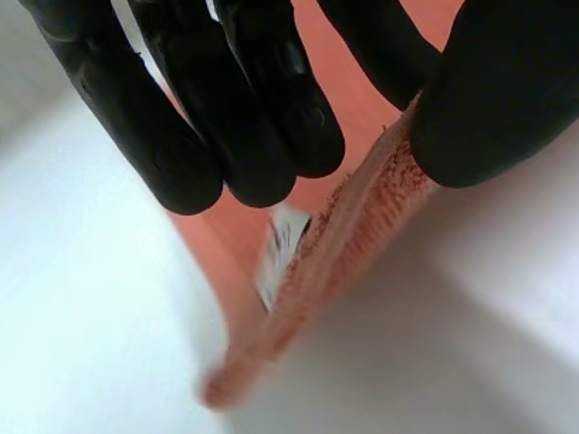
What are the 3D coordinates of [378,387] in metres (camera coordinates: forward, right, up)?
(0.231, 0.037, -0.071)

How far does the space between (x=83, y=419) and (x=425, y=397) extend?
0.603 ft

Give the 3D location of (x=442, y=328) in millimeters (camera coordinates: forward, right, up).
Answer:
(234, 65, -47)

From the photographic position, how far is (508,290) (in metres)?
0.23

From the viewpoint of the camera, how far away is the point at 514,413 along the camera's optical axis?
0.20 m

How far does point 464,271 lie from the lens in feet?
0.81

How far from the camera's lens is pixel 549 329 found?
213mm

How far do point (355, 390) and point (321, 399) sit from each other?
1.5cm

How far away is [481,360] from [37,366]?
259 mm

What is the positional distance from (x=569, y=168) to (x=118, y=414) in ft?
0.84

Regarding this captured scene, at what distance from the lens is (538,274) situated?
0.23 meters

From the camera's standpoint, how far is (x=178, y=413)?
0.904 ft

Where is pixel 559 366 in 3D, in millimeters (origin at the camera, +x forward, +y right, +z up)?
(204, 102, -56)

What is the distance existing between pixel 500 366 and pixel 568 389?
0.03m

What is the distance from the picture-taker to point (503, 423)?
201mm

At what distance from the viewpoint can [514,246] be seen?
0.24 metres

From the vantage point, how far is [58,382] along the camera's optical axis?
32.4 cm

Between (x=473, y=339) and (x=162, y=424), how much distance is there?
155 millimetres
